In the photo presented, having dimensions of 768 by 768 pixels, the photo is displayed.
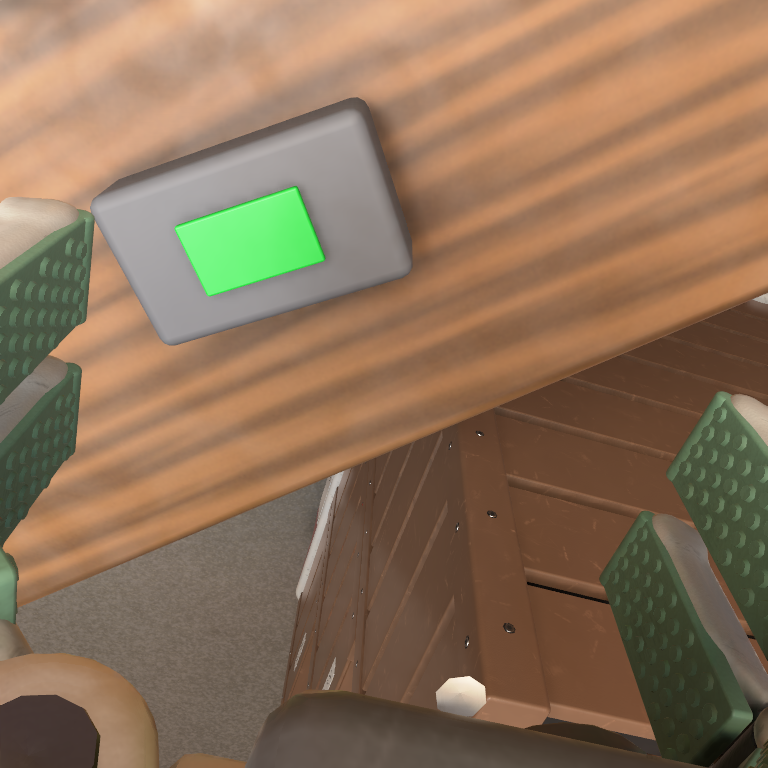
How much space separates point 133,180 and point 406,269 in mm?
99

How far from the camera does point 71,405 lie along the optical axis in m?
0.130

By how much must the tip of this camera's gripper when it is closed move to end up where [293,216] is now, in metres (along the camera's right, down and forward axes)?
(-0.030, -0.062, 0.100)

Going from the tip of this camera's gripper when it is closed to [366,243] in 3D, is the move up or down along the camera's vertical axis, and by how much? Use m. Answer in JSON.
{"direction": "up", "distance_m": 0.055}

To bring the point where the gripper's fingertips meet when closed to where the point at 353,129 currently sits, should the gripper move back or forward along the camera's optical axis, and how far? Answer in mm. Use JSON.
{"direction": "forward", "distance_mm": 88}

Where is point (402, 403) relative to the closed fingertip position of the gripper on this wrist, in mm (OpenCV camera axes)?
(8, 2, 176)

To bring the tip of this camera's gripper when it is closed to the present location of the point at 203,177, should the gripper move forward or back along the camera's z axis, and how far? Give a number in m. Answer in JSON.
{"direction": "forward", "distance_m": 0.097}

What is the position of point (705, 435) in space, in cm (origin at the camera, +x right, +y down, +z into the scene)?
(5.8, 0.9, 12.9)

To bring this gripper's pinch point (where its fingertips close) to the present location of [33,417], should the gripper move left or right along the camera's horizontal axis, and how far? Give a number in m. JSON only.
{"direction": "left", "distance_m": 0.057}

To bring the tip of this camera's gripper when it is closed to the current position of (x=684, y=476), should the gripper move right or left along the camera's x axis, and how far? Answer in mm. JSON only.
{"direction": "right", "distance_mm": 57}

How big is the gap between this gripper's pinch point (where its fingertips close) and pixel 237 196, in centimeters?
13.1

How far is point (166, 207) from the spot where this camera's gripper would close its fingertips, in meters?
0.142

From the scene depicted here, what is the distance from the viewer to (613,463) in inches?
18.92

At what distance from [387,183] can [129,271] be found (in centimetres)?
9.6

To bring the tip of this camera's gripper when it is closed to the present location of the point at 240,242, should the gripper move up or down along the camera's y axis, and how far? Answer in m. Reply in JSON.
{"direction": "up", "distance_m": 0.055}

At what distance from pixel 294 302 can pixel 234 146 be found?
5.6 cm

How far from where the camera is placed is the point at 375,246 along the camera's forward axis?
24.3 centimetres

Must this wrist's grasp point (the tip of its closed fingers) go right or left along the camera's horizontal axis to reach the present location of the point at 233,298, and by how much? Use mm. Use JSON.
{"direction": "left", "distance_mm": 54}

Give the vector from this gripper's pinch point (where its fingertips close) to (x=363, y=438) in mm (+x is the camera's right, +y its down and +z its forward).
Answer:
(-9, 18, 186)

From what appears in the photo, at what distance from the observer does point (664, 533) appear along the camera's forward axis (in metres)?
0.139
